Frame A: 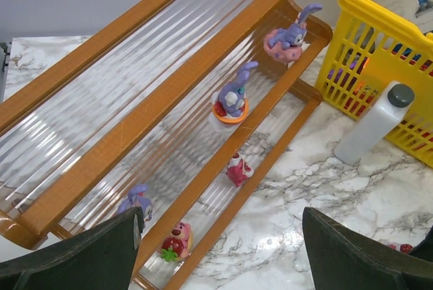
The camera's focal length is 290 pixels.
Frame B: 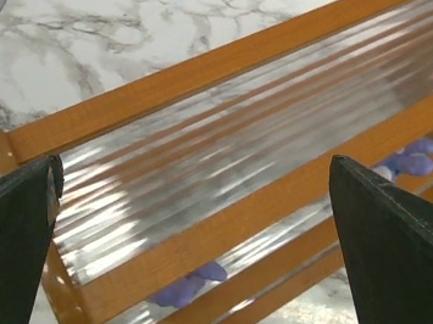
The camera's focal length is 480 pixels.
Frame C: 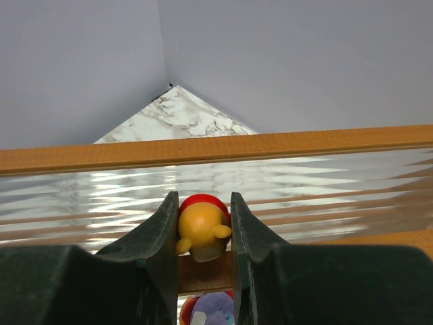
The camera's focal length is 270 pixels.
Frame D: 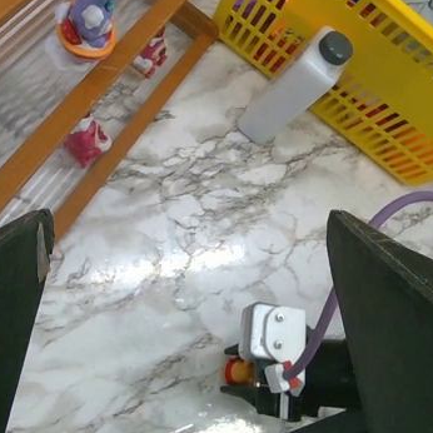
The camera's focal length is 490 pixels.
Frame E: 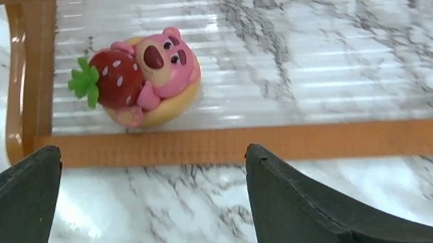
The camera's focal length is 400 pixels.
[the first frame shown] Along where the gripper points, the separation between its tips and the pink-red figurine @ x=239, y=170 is 0.234 metres.
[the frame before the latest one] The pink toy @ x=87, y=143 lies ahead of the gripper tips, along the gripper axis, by 0.241 metres.
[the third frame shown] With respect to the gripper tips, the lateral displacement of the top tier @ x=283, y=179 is 0.052 metres to the right.
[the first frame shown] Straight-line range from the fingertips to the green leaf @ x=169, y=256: 0.293 metres.
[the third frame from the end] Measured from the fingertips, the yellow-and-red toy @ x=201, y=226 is 0.040 metres away.
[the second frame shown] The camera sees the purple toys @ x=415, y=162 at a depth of 0.323 metres.
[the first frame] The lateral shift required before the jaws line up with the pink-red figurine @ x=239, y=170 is 0.016 metres to the right.
